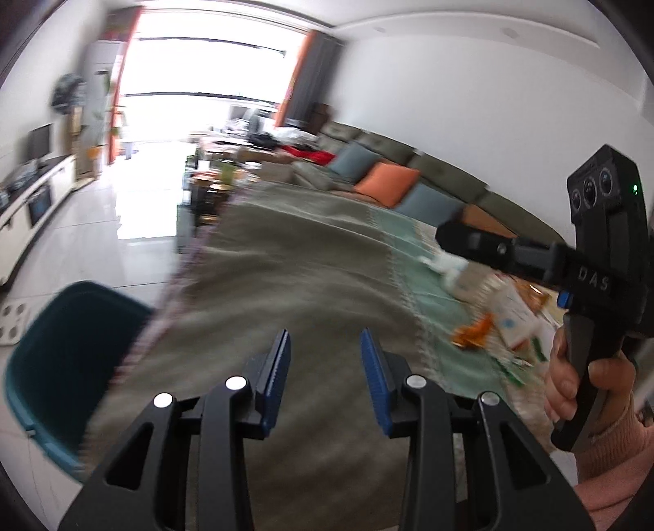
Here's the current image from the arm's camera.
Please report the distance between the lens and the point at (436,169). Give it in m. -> 1.8
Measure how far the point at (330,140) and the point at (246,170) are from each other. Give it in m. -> 1.8
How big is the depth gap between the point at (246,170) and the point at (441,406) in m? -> 1.1
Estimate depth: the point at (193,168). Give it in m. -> 1.3
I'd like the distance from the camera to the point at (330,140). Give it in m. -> 2.6
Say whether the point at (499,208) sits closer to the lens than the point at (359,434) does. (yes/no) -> no
